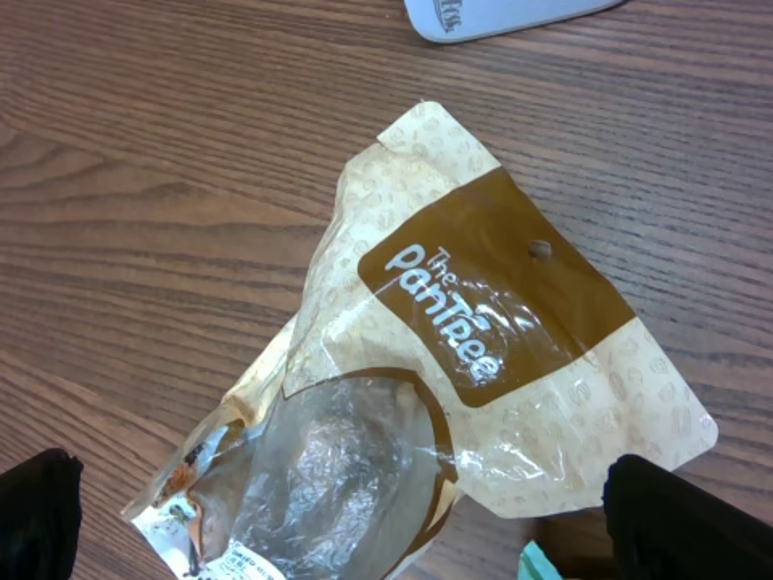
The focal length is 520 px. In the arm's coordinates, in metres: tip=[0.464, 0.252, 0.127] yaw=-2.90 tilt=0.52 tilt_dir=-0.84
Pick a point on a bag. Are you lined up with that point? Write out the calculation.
Bag: at (458, 324)
Where the gripper would land: (423, 397)
Error right in the image ≈ 0.012 m
Error up in the image ≈ 0.025 m
Image right, in the arm's axes = (cos(yaw), sin(yaw)) = (cos(-2.90), sin(-2.90)) = (-0.971, -0.239)
Image up, in the arm's axes = (-sin(yaw), cos(yaw)) = (0.239, -0.971)
Move = error right × image right + error up × image up = 0.012 × (-0.971, -0.239) + 0.025 × (0.239, -0.971) = (-0.006, -0.027) m
New position = tip + move = (0.464, 0.252) + (-0.006, -0.027) = (0.458, 0.225) m
Distance to move = √((-0.006)² + (-0.027)²) = 0.028 m
Lined up (within 0.02 m)? 0.028 ≥ 0.02, so no
